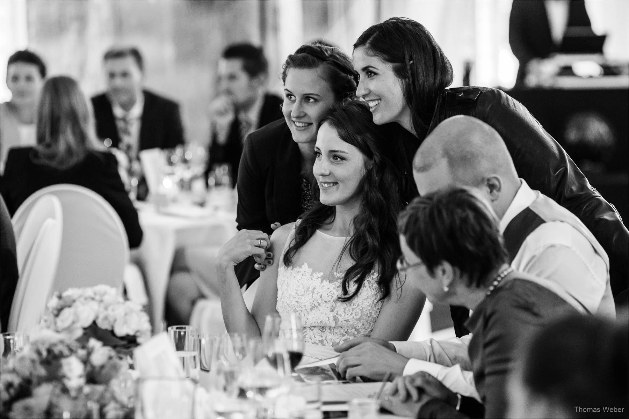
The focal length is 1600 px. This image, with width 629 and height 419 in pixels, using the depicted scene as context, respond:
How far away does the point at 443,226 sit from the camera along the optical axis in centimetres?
304

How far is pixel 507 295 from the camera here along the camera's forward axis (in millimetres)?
3036

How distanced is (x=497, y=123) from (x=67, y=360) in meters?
2.12

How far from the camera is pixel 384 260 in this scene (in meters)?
4.98

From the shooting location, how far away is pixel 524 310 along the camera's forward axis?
301cm

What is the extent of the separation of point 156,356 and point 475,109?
1937 millimetres

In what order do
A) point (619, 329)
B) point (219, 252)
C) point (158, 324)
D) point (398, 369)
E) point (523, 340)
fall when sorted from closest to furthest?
point (619, 329)
point (523, 340)
point (398, 369)
point (219, 252)
point (158, 324)

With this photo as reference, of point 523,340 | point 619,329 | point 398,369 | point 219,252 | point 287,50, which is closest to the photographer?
point 619,329

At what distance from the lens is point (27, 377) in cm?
307

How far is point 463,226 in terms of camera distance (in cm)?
303

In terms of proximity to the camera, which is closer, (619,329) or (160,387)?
(619,329)

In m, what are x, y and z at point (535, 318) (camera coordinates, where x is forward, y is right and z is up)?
(2.99, 0.41, -0.20)

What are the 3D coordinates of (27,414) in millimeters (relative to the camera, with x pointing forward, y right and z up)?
(3008, -540, -386)

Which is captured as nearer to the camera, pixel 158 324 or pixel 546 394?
pixel 546 394

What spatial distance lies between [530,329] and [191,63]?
48.7ft

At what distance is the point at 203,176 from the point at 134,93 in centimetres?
184

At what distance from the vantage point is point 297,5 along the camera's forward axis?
18252mm

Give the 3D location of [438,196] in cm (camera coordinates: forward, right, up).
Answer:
(312, 24, 2)

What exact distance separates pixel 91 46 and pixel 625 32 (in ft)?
23.2

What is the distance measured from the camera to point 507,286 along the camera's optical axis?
10.1ft

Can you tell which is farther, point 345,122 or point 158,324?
point 158,324

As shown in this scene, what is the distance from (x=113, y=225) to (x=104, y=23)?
383 inches

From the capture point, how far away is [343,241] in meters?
5.19
